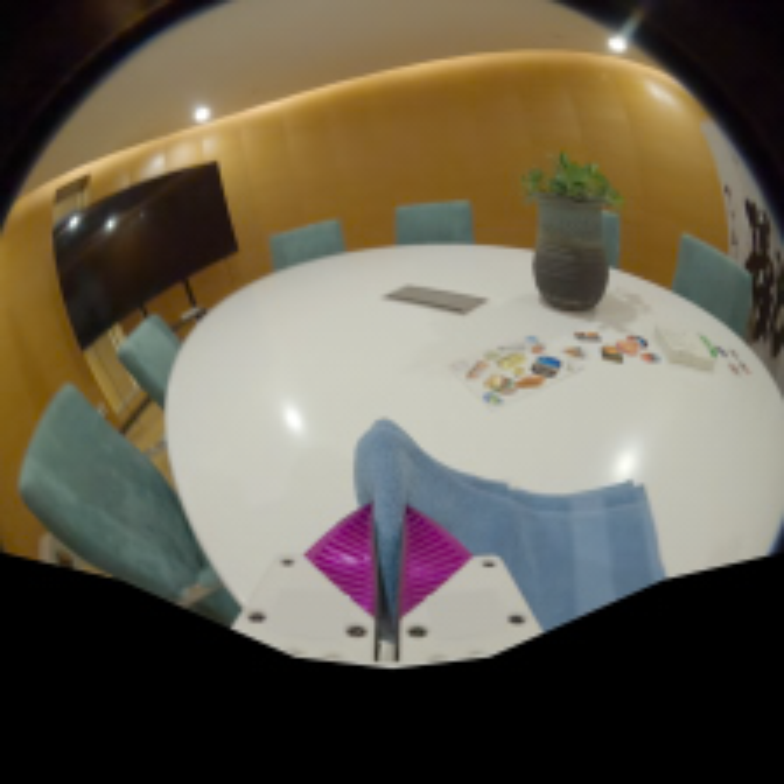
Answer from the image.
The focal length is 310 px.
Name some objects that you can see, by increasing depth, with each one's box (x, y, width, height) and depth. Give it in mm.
1. green plant: [522, 150, 101, 60], 420 mm
2. sticker sheet: [452, 336, 132, 74], 485 mm
3. colorful sticker: [532, 357, 28, 21], 486 mm
4. dark gray vase: [532, 196, 77, 116], 547 mm
5. gray flat panel: [385, 287, 101, 28], 796 mm
6. teal chair: [119, 315, 63, 95], 991 mm
7. teal chair: [602, 210, 18, 60], 1023 mm
8. teal chair: [396, 200, 76, 45], 1632 mm
9. teal chair: [270, 220, 76, 50], 1780 mm

